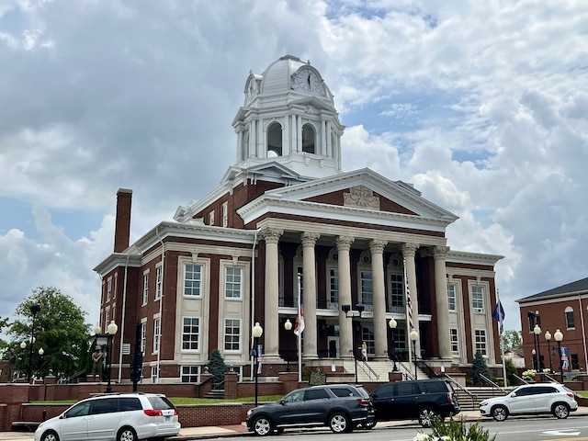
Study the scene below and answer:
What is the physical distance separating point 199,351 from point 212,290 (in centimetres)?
427

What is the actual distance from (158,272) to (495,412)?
25966mm

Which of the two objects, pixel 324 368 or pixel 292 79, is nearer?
pixel 324 368

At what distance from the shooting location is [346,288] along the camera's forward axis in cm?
4659

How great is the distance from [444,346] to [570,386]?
1000cm

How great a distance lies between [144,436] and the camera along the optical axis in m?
20.9

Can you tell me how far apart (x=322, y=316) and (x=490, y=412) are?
1988cm

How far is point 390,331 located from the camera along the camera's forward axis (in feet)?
169

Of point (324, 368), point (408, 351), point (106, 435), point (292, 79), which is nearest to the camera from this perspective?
point (106, 435)

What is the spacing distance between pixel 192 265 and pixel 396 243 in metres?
15.7

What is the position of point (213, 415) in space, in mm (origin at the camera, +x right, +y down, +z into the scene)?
(-3445, 8365, 27938)

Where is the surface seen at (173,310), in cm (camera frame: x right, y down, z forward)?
(-818, 606, 4412)

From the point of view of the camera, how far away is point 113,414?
69.1 feet

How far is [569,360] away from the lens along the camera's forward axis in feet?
235

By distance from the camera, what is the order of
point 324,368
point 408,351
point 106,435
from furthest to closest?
point 408,351
point 324,368
point 106,435

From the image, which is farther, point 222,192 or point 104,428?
point 222,192

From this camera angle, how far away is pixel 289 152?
5781 centimetres

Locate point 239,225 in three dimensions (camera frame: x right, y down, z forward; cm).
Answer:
(-429, 40, 5116)

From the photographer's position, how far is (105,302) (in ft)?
184

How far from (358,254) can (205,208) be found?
53.5 ft

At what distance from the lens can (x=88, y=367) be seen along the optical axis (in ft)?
160

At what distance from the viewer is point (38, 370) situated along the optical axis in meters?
67.4

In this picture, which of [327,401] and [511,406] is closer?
[327,401]
